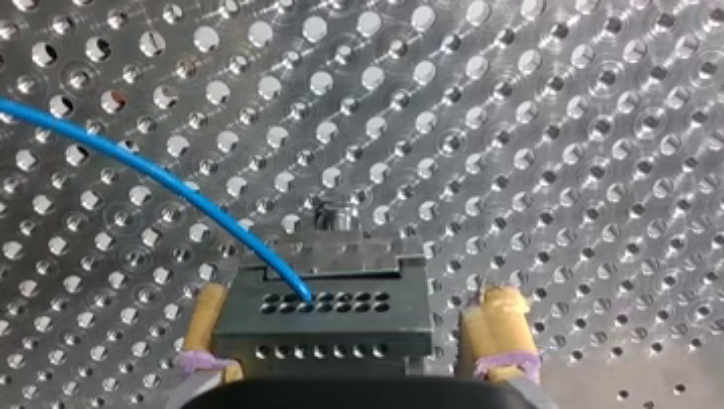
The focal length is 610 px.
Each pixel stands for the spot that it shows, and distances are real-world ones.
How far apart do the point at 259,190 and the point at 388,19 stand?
0.282ft

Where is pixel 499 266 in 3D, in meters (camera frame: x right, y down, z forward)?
(0.063, 0.029, 0.277)

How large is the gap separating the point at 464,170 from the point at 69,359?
205 mm

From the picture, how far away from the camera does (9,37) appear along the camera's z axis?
220mm

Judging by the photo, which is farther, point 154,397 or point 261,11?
point 154,397

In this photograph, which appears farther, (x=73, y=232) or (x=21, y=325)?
(x=21, y=325)

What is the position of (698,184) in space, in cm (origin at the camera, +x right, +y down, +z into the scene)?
(14.4, -0.9, 26.4)

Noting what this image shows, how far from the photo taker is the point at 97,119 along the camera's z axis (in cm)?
23.5

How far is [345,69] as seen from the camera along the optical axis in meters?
0.232

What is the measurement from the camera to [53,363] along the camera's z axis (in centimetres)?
28.8

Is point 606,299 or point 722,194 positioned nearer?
point 722,194

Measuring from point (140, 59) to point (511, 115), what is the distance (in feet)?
0.472

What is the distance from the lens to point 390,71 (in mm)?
233

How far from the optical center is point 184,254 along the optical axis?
0.873 feet

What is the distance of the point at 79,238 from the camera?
258 mm

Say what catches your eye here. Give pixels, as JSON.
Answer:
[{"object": "black connector", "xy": [321, 313]}, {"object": "thin blue cable", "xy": [124, 158]}]

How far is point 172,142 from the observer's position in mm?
241

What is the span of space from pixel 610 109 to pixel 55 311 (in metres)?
0.255
